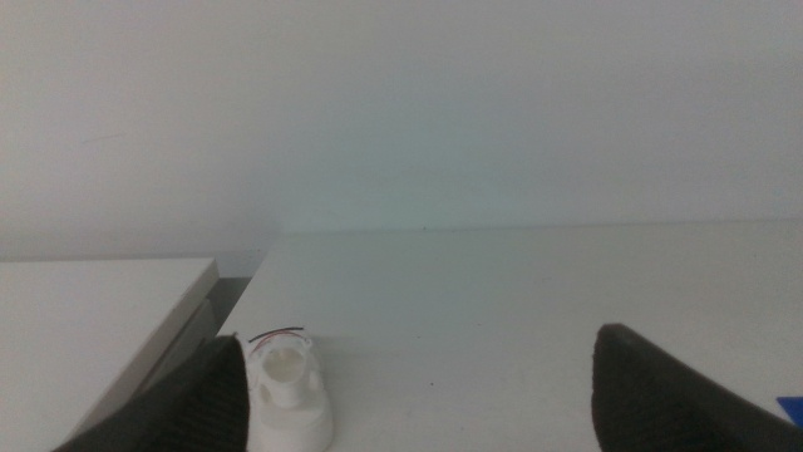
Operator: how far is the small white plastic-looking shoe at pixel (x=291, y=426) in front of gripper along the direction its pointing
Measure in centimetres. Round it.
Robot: 17 cm
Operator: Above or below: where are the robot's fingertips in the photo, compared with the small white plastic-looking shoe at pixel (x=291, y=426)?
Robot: above
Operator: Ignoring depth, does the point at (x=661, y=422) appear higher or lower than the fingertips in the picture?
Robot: lower
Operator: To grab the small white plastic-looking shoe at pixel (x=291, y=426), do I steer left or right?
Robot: left
